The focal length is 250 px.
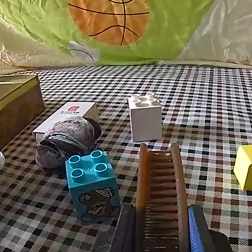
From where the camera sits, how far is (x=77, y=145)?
189 mm

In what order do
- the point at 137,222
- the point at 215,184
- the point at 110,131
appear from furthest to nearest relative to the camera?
the point at 110,131 > the point at 215,184 > the point at 137,222

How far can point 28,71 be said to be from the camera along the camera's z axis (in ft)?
1.801

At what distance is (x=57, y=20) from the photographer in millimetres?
454

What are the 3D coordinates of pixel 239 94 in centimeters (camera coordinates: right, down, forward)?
(16.7, -5.0, 34.2)

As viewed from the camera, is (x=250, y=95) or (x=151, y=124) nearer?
(x=151, y=124)

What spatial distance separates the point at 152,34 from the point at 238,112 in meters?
0.228

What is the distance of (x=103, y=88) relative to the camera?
0.401 m

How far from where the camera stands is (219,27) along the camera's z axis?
403mm

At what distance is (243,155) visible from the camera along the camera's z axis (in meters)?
0.177

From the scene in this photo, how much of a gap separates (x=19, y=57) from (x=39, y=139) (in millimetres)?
381

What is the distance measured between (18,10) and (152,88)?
345 mm

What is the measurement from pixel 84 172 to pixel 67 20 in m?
0.386

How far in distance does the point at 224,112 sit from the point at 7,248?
0.905 ft

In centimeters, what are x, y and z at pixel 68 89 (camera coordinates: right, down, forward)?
(-10.1, -6.4, 42.1)

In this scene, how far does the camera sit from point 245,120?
0.272 m

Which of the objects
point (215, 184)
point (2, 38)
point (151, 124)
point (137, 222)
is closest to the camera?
point (137, 222)

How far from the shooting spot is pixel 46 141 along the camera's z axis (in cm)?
20.0

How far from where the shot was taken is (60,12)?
1.454 ft

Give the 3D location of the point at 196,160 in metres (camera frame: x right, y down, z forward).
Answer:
(0.064, 0.031, 0.219)

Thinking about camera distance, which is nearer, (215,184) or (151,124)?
(215,184)

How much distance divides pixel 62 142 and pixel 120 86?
0.753ft

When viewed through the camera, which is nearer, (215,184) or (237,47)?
(215,184)
